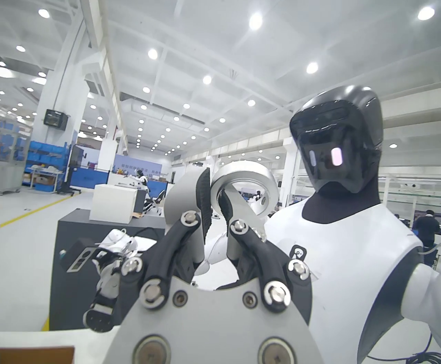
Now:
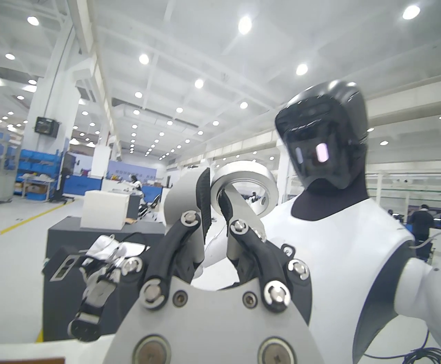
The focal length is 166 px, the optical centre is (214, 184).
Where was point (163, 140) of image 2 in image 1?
[169, 135]
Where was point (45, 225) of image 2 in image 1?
[53, 216]
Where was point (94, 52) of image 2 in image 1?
[103, 46]
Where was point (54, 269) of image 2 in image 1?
[71, 261]
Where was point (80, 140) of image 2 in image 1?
[88, 133]
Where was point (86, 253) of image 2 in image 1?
[99, 245]
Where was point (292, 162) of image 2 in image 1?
[305, 164]
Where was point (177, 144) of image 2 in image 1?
[183, 141]
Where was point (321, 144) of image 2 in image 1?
[336, 149]
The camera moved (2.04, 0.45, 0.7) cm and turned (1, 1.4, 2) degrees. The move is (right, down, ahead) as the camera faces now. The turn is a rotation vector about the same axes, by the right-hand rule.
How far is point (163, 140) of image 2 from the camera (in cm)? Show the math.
In image 1: (169, 135)
Lens distortion: small
Corrected for the turn = (169, 135) rotated by (-1, -1.4, -2) degrees = (163, 139)
Disparity in y = 139 − 140 = -1 px, too small to triangulate
Depth by eye ≈ 807.5 cm
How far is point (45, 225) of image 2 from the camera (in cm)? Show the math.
In image 1: (53, 216)
Lens distortion: too large to triangulate
Depth by eye ≈ 321.3 cm
